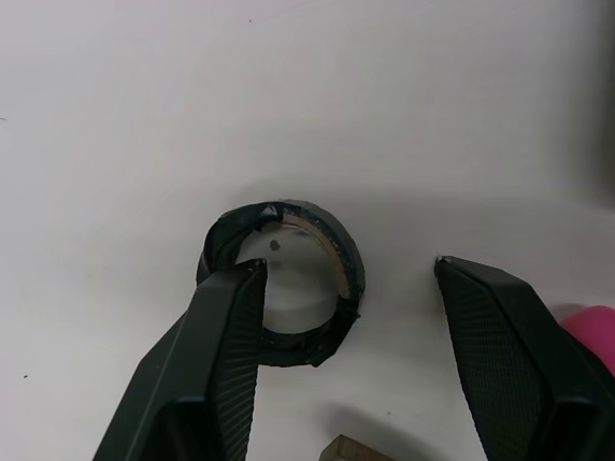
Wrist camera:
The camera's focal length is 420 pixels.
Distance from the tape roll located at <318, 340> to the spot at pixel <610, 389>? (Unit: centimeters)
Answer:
Around 6.4 cm, point to point.
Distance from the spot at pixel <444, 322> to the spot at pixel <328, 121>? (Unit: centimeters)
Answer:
Around 5.7 cm, point to point.
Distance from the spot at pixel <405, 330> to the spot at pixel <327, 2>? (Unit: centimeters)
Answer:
Around 8.3 cm, point to point.
